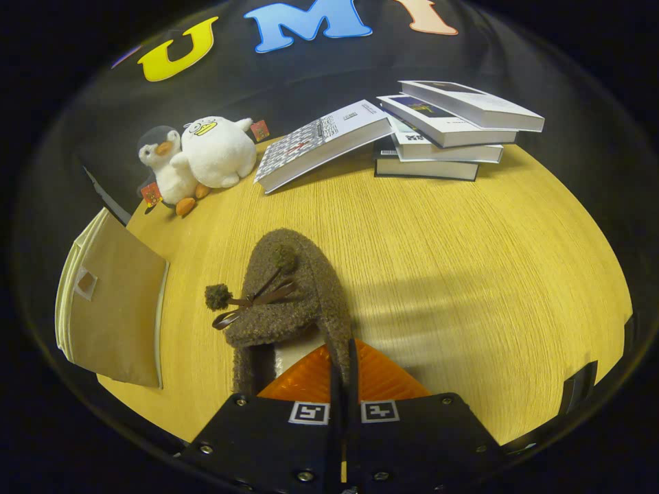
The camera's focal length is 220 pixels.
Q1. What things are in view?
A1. Plush toys, books, a brown slipper, a beige box-like item, cut-out letters and a gripper

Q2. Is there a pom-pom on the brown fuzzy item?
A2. Yes, it has pom-poms on it.

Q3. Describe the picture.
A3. A gripper holds a brown fuzzy slipper over a wood-grain surface with two plush toys, several books and a beige box-like item, in front of a dark backdrop with colourful letters.

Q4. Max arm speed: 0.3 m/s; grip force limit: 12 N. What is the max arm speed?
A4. 0.3 m/s

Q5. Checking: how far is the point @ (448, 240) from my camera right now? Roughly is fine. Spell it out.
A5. Twenty-four centimetres

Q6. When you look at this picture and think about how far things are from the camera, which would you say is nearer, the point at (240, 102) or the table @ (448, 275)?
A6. The table @ (448, 275)

